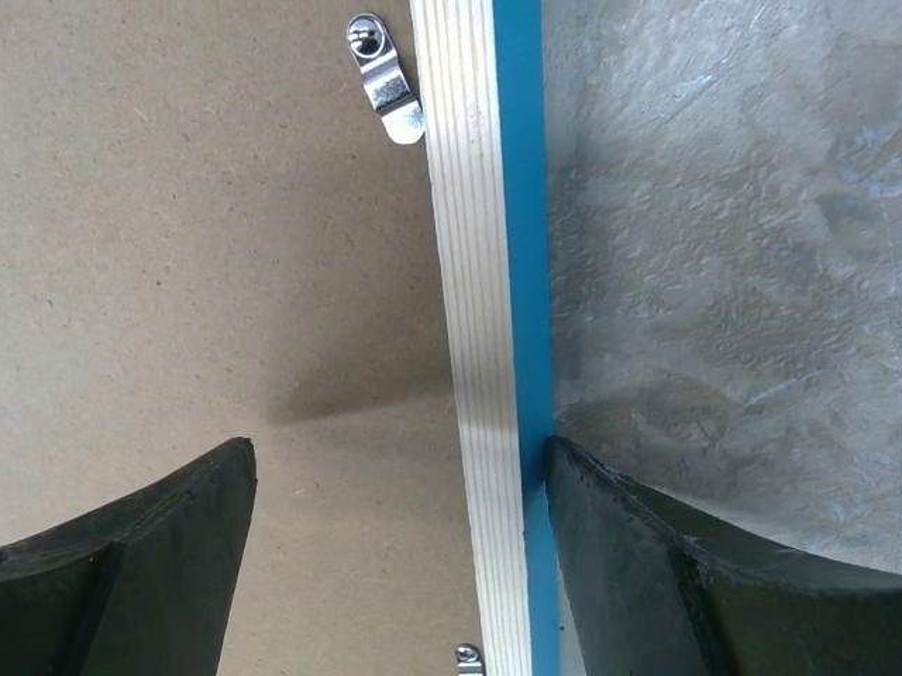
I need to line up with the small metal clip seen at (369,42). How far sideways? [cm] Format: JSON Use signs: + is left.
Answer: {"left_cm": 0.5}
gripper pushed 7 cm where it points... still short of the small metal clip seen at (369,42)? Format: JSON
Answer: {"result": false}
